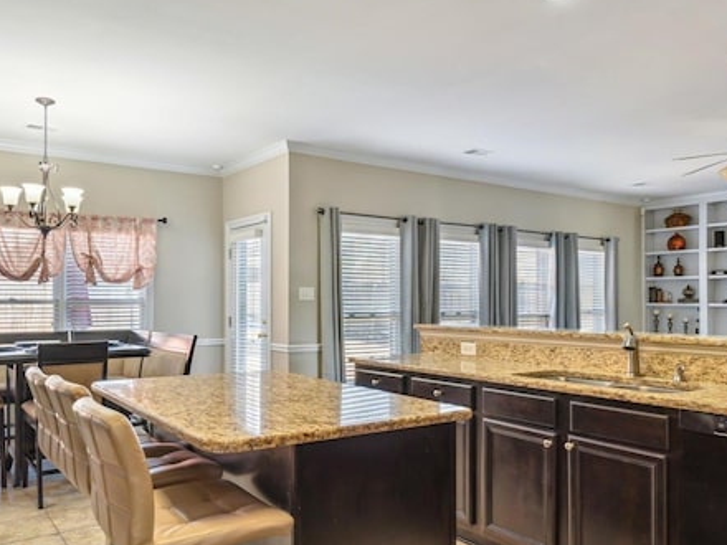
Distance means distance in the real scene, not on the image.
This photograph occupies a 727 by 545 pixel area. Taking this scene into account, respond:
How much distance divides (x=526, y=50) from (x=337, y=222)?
7.92 feet

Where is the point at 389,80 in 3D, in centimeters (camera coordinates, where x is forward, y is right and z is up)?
(395, 15, 123)

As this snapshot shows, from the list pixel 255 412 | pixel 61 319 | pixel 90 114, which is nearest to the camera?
pixel 255 412

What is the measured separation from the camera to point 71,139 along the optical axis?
505cm

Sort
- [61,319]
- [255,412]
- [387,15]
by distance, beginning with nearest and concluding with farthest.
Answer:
[255,412]
[387,15]
[61,319]

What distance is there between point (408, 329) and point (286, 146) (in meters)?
2.11

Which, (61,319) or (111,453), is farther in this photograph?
(61,319)

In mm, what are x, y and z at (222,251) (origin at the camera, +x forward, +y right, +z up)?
(6245, -1504, 216)

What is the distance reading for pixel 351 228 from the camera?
574 cm

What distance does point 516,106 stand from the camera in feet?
15.0

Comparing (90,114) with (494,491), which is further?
(90,114)

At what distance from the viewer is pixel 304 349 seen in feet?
17.6

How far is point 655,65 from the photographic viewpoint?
3838mm

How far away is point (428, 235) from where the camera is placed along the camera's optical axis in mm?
6182

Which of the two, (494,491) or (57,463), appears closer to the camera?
(57,463)

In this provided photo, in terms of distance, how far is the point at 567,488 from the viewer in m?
2.61

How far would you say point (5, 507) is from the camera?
342cm

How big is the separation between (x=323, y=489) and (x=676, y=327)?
817 cm

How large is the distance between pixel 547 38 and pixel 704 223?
5852mm

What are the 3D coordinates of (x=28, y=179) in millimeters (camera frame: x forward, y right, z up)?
(5176, -3021, 845)

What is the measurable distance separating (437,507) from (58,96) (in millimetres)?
3655

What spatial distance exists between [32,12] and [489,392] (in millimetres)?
2896

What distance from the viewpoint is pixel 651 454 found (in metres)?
2.33
